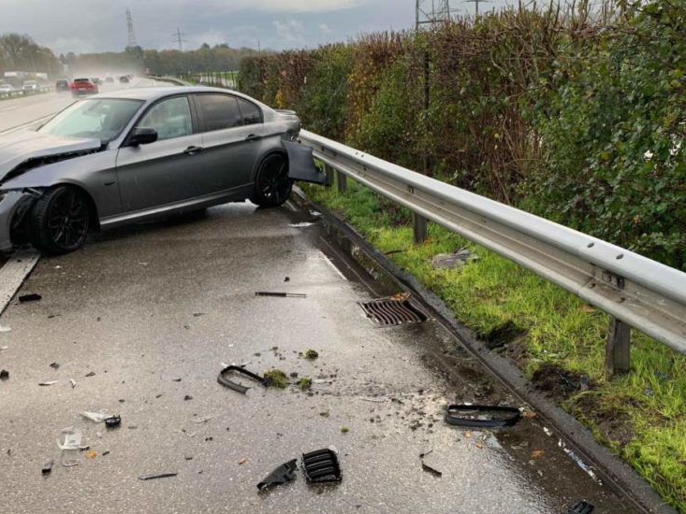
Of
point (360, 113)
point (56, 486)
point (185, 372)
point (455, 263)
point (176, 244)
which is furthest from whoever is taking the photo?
point (360, 113)

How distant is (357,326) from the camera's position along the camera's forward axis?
5.27m

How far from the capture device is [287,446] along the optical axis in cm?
356

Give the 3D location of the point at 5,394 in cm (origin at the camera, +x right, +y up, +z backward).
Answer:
(-195, -80, -417)

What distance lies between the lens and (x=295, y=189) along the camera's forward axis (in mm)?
11595

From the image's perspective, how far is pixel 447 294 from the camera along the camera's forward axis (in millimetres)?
5753

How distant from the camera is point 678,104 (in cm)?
458

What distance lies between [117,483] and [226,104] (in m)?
6.65

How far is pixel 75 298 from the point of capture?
19.6 ft

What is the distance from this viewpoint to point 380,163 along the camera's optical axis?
26.1ft

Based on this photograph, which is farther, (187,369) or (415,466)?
(187,369)

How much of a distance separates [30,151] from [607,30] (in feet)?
18.0

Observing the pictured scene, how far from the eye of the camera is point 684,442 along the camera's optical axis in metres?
3.33

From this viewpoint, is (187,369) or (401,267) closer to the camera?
(187,369)

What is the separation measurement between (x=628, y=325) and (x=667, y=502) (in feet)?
3.61

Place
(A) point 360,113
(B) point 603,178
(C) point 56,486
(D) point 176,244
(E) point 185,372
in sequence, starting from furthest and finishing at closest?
(A) point 360,113, (D) point 176,244, (B) point 603,178, (E) point 185,372, (C) point 56,486

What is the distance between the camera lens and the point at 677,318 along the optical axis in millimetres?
3420

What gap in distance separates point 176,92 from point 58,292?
11.1 feet

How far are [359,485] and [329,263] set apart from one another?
13.0 feet

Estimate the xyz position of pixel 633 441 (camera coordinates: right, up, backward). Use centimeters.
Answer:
(138, -88, -343)

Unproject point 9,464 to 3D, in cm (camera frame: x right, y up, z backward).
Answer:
(-158, -98, -342)

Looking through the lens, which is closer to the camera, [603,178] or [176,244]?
[603,178]

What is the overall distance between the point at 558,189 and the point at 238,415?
134 inches
